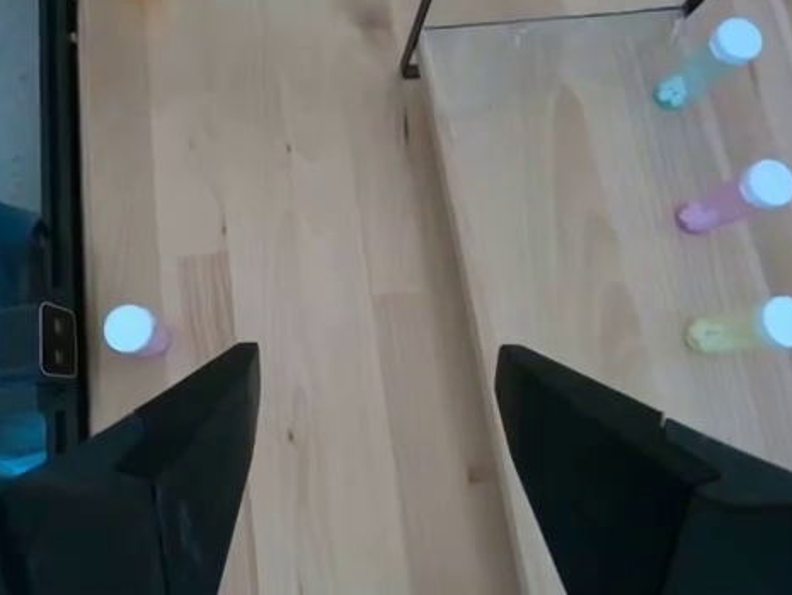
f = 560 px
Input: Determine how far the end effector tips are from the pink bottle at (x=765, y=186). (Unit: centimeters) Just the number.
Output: 31.1
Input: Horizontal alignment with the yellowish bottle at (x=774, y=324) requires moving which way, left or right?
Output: right
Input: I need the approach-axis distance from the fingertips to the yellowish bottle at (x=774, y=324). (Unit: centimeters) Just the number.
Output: 16.5
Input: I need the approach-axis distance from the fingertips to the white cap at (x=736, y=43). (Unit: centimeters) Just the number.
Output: 25.5
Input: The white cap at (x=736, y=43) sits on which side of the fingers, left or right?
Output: right
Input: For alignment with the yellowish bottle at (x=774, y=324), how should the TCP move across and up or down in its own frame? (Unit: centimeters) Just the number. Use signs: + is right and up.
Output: (22.3, -6.1)
